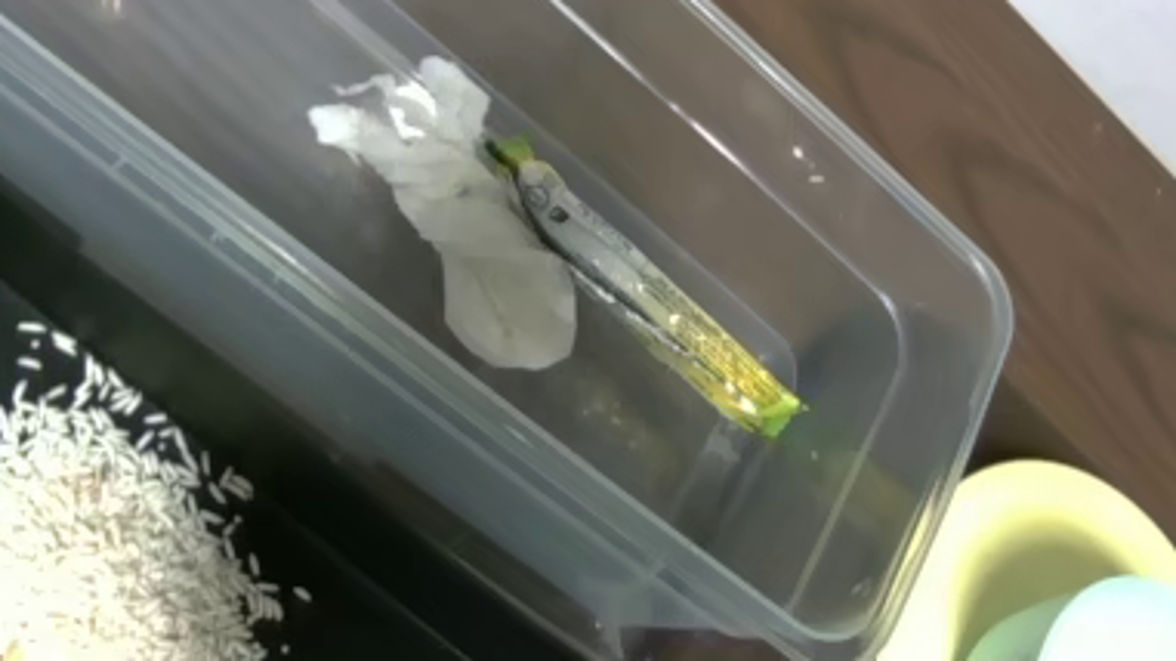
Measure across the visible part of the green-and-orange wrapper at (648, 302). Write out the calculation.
Physical size: about 12.9 cm
Opposite edges: (491, 155), (782, 427)
Size in pixels = sqrt((782 - 491)^2 + (427 - 155)^2) = 398 px
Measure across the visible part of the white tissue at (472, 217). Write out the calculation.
Physical size: about 10.5 cm
Opposite edges: (373, 76), (568, 355)
Size in pixels = sqrt((568 - 373)^2 + (355 - 76)^2) = 340 px
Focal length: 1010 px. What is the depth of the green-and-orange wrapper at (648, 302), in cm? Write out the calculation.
Depth = focal length * physical size / size in pixels = 1010 * 12.9 / 398 = 32.7 cm
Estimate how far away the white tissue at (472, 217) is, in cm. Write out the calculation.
Depth = focal length * physical size / size in pixels = 1010 * 10.5 / 340 = 31.2 cm
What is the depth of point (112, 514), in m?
0.272
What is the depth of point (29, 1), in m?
0.296
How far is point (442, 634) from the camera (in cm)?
30.3
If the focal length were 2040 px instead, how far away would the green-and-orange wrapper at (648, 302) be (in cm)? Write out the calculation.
Depth = focal length * physical size / size in pixels = 2040 * 12.9 / 398 = 66.1 cm
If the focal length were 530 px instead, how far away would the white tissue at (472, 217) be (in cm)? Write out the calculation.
Depth = focal length * physical size / size in pixels = 530 * 10.5 / 340 = 16.4 cm
